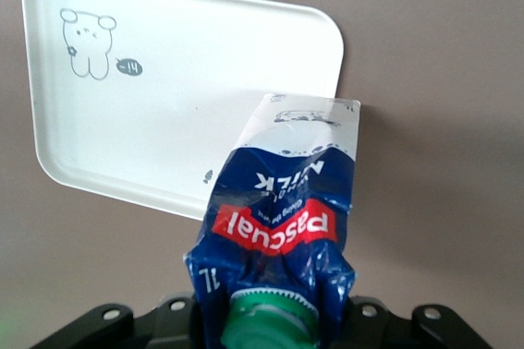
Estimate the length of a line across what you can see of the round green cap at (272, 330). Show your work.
True size ≈ 2.8 cm
Endpoints: (224, 330), (317, 330)
Size in the image = 317 - 224 = 93 px
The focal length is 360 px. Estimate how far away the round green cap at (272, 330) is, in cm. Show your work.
Distance = focal length · true size / size in the image = 360 · 2.8 / 93 = 10.8 cm
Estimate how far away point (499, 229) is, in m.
0.326
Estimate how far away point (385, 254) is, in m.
0.356
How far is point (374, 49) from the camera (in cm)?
30.0
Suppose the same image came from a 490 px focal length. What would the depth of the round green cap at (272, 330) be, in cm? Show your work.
Distance = focal length · true size / size in the image = 490 · 2.8 / 93 = 14.8 cm
